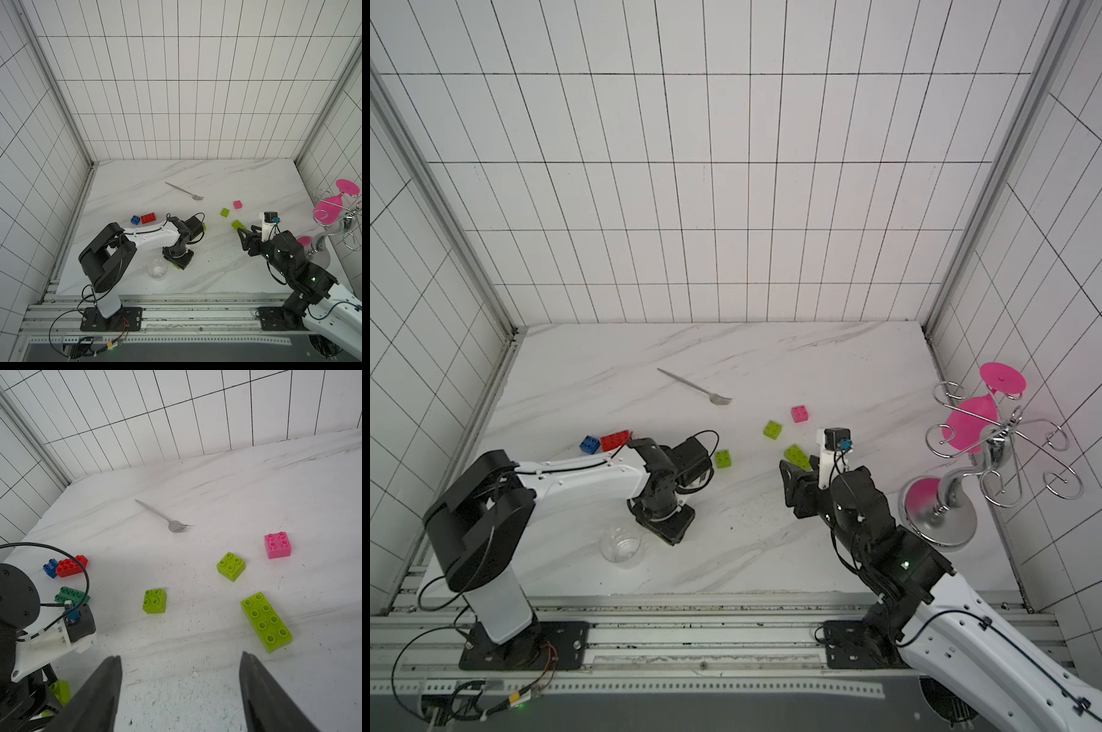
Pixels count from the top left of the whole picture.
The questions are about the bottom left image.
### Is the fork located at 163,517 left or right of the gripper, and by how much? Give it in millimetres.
left by 41 mm

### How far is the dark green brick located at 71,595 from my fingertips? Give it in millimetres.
363 mm

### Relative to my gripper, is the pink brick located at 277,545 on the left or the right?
right

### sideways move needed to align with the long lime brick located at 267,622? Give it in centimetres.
right by 10.8 cm

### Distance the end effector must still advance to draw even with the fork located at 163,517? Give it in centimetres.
39.3 cm

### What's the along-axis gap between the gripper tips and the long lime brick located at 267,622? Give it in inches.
5.0 in

